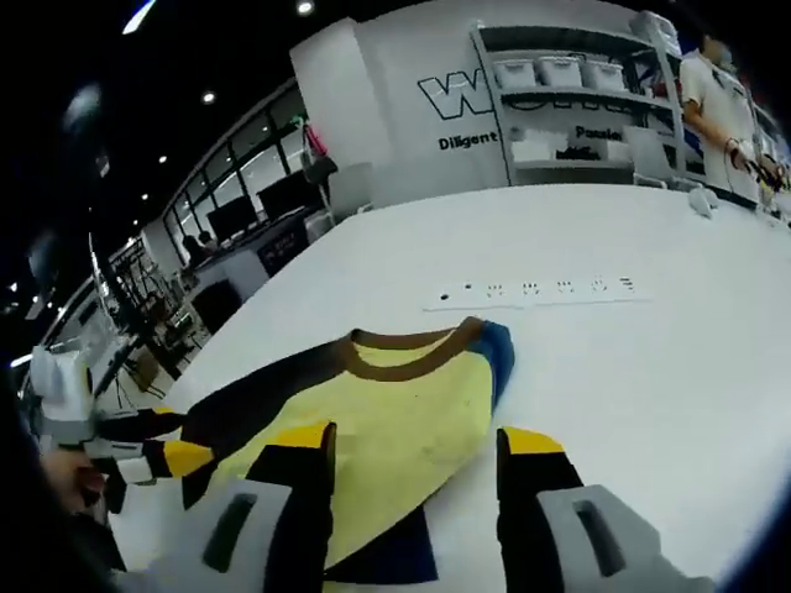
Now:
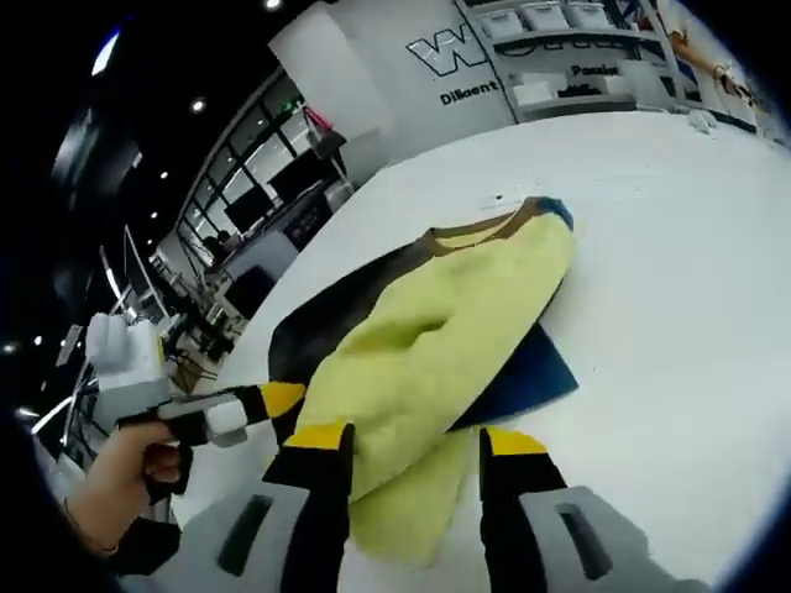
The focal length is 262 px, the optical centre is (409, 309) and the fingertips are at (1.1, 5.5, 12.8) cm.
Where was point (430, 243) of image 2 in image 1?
[347, 352]
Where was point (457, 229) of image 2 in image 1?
[384, 338]
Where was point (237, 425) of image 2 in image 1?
[144, 479]
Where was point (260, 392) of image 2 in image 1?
[164, 455]
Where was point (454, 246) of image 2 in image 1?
[371, 363]
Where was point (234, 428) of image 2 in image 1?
[141, 480]
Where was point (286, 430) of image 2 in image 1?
[196, 490]
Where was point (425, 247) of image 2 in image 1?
[341, 355]
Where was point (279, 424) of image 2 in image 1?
[188, 482]
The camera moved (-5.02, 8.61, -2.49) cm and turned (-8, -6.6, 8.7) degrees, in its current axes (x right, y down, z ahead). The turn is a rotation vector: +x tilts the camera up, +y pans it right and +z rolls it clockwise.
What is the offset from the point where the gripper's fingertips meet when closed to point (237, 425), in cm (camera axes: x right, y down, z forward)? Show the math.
Match in image 1: (144, 479)
Lens distortion: too large to triangulate
Estimated depth ≈ 14.8 cm
Right of the camera ≈ -12.7 cm
Down from the camera ≈ 8.5 cm
From the fingertips = (right, down, depth) - fingertips = (-12.7, 8.5, 14.8) - (1.1, 5.5, 12.8) = (-13.8, 3.0, 2.0) cm
Between the fingers? no
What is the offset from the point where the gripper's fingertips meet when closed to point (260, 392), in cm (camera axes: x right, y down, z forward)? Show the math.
Match in image 1: (164, 455)
Lens distortion: too large to triangulate
Estimated depth ≈ 17.5 cm
Right of the camera ≈ -11.8 cm
Down from the camera ≈ 6.5 cm
From the fingertips = (right, down, depth) - fingertips = (-11.8, 6.5, 17.5) - (1.1, 5.5, 12.8) = (-12.9, 1.0, 4.7) cm
Between the fingers? no
